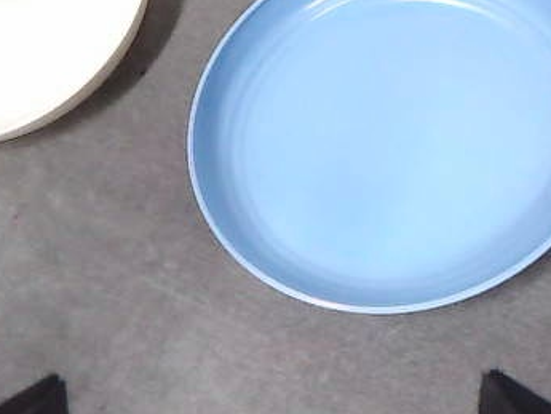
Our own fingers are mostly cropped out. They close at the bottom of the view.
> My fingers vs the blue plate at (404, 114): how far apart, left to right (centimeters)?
right 6.6
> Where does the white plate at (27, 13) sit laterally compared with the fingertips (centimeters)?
left 15.3
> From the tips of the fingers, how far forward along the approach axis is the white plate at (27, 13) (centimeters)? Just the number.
36.4
